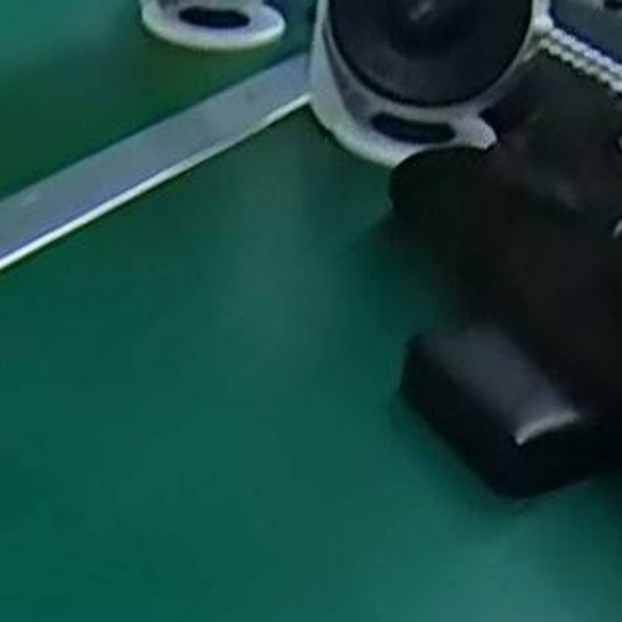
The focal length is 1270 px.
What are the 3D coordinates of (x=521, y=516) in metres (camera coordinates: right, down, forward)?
(0.069, 0.067, 0.413)

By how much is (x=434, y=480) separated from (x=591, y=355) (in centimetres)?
6.8

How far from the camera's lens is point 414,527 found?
43.5 centimetres

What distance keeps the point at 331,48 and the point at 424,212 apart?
134 mm

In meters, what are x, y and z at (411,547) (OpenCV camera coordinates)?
(0.035, 0.082, 0.436)

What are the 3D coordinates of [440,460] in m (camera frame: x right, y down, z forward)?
(0.045, 0.051, 0.432)

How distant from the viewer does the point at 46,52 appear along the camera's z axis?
2.584 feet

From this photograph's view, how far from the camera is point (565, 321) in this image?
438 millimetres

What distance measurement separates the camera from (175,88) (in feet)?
2.637

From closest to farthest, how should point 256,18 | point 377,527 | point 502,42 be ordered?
point 377,527, point 502,42, point 256,18

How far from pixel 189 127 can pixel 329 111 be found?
0.082 m

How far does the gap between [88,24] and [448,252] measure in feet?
1.214

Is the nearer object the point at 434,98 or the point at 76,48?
the point at 434,98

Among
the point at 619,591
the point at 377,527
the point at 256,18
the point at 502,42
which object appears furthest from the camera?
the point at 256,18

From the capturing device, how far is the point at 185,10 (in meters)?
0.780

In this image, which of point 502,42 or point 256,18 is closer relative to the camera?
point 502,42

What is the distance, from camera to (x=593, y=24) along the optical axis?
839 mm

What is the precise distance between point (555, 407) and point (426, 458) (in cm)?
5.0

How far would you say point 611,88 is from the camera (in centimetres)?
66.6

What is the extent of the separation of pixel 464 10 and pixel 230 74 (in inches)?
9.23

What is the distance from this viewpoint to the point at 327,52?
63.2cm

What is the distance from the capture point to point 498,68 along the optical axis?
60.4cm

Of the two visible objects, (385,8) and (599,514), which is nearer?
(599,514)
